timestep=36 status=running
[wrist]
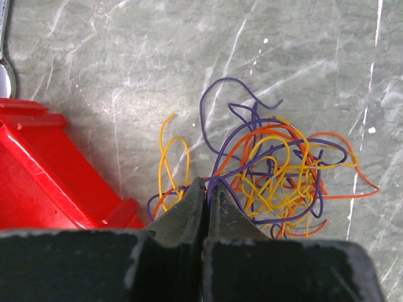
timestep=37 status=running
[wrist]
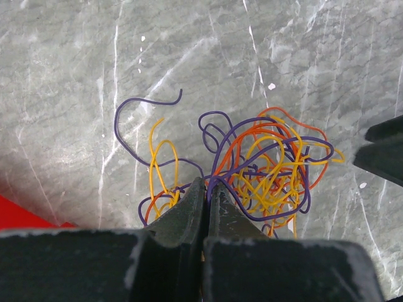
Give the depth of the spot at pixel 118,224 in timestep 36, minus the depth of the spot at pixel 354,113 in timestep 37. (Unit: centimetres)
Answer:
-7.8cm
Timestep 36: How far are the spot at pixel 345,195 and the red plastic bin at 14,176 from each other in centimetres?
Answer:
29.2cm
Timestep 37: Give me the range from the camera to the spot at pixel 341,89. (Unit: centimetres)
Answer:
26.7cm
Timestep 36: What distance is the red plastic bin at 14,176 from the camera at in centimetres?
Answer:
23.7cm
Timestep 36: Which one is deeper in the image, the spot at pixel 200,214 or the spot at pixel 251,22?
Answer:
the spot at pixel 251,22
